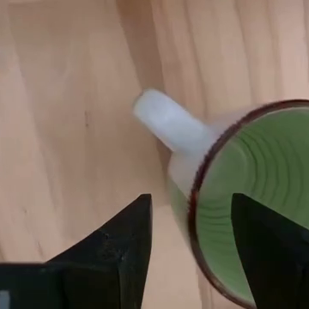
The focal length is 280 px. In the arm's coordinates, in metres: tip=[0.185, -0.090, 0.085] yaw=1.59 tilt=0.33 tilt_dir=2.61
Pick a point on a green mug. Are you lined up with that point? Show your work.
Green mug: at (291, 202)
Going straight down, the gripper lands at: (159, 170)
Error right in the picture ≈ 0.067 m
Error up in the picture ≈ -0.011 m
Picture right, in the arm's axes = (cos(yaw), sin(yaw)) = (cos(1.59), sin(1.59)) = (-0.019, 1.000)
Picture up, in the arm's axes = (-sin(yaw), cos(yaw)) = (-1.000, -0.019)
Move = error right × picture right + error up × picture up = 0.067 × (-0.019, 1.000) + (-0.011) × (-1.000, -0.019) = (0.010, 0.067) m
New position = tip + move = (0.185, -0.090) + (0.010, 0.067) = (0.195, -0.023) m
Distance to move = √(0.010² + 0.067²) = 0.068 m
Lined up (within 0.02 m)? 0.068 ≥ 0.02, so no
